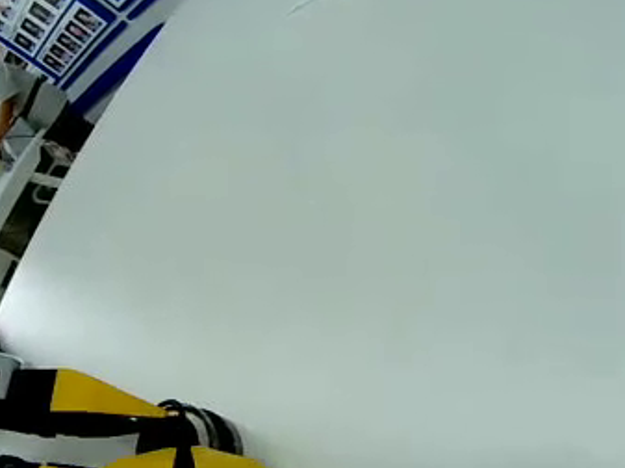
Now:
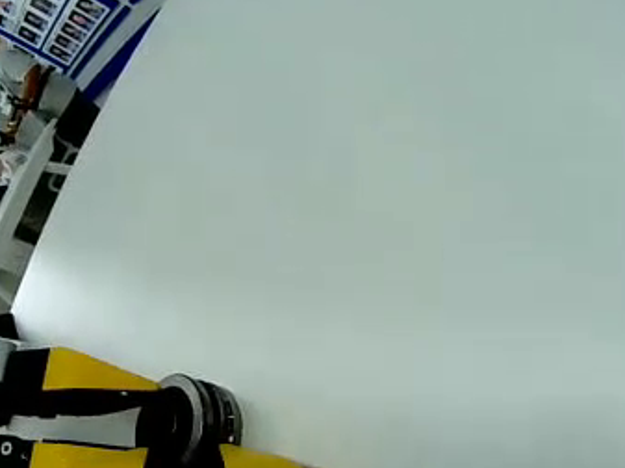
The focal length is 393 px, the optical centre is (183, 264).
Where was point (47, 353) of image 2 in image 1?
[54, 374]
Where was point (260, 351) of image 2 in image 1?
[264, 383]
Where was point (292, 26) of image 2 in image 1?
[301, 63]
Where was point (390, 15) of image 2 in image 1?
[401, 63]
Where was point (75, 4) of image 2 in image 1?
[73, 15]
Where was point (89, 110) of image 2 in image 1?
[80, 124]
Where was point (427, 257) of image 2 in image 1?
[429, 302]
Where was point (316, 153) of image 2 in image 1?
[324, 194]
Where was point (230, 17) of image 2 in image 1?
[236, 46]
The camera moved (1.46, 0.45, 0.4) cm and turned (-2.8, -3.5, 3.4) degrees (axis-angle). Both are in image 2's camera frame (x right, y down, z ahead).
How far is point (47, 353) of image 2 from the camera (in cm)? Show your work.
In image 1: (54, 374)
Lens distortion: too large to triangulate
Estimated depth ~ 15.5 cm
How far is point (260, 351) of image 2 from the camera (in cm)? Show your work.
In image 1: (264, 383)
Lens distortion: small
With the camera's turn undone = (264, 383) rotated by (2.8, 3.5, -3.4) degrees = (295, 358)
Parallax in x = 295 - 260 = 35 px
Pixels from centre = 295 - 183 = 112 px
Depth = (focal length * move right - pixels from centre * move ahead) / parallax = (393 * 1.46 - 112 * 0.4) / 35 = (573.78 - 44.8) / 35 = 528.98 / 35 = 15.1 cm
